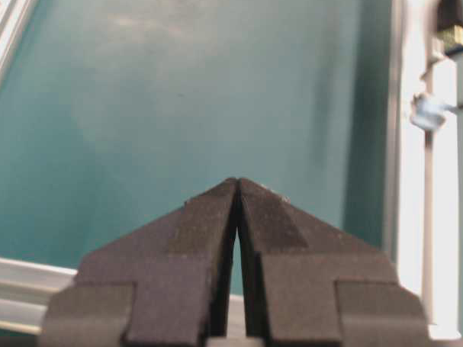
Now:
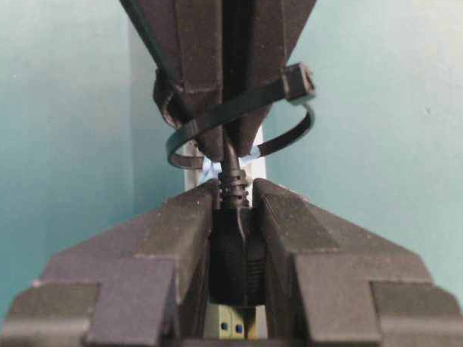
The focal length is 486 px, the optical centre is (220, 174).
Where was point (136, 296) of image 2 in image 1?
on the gripper
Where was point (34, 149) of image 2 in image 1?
[287, 91]
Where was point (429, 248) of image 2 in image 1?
out of view
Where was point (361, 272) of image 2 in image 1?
on the gripper
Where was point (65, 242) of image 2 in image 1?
[301, 148]
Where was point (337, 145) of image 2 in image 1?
out of view
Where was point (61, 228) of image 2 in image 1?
[299, 139]
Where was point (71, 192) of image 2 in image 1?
[308, 120]
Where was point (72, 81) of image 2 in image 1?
[315, 58]
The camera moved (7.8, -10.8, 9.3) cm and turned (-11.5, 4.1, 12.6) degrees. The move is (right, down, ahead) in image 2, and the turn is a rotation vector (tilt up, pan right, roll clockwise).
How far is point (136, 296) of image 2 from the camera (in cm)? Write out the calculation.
In image 1: it moves with the camera, so can't triangulate
Depth: about 7.0 cm
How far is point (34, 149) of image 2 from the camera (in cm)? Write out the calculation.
In image 1: (287, 91)
Lens distortion: small
Corrected for the turn = (287, 91) rotated by (11.5, -4.1, -12.6) degrees = (223, -23)
Shift in x = 223 - 34 = 189 px
Pixels from centre = 223 - 220 = 3 px
Depth = (focal length * move right - pixels from centre * move ahead) / shift = (486 * 7.8 - 3 * 9.3) / 189 = (3790.8 - 27.9) / 189 = 3762.9 / 189 = 19.9 cm
